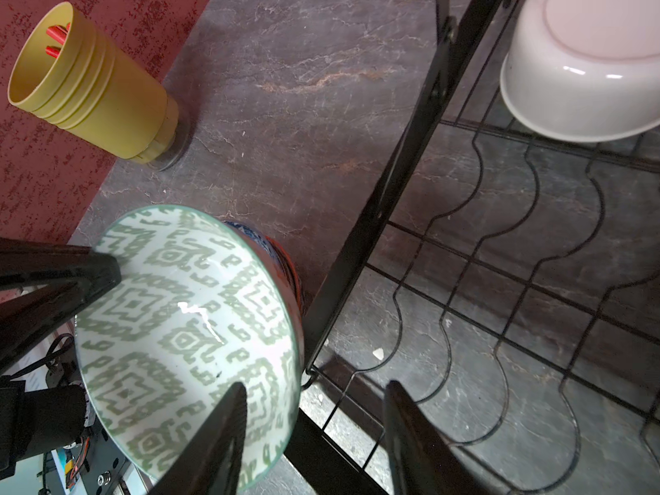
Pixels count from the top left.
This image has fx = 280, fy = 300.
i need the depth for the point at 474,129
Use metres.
0.242
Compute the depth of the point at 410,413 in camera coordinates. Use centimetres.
7.7
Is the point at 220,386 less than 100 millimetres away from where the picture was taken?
No.
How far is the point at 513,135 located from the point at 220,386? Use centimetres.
26.7
